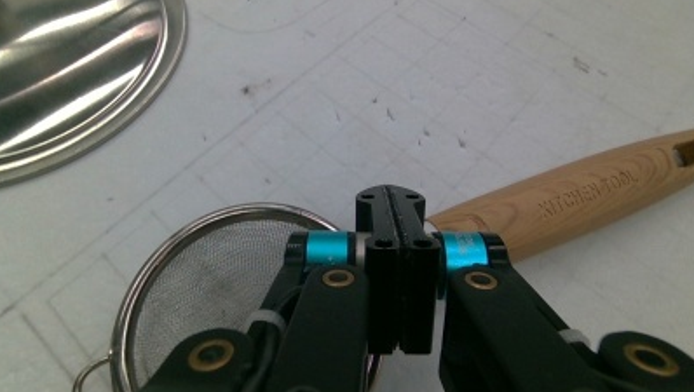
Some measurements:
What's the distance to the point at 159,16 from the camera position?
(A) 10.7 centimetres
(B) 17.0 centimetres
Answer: (B) 17.0 centimetres
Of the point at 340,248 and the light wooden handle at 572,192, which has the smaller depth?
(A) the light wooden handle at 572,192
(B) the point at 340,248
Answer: (B) the point at 340,248
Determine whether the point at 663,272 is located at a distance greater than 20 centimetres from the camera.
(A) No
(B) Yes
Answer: (A) No
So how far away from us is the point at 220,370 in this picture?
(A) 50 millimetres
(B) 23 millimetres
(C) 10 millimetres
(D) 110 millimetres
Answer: (A) 50 millimetres
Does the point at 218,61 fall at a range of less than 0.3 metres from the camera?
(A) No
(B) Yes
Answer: (B) Yes
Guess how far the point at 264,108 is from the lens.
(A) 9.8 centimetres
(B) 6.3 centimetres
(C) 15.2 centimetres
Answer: (C) 15.2 centimetres
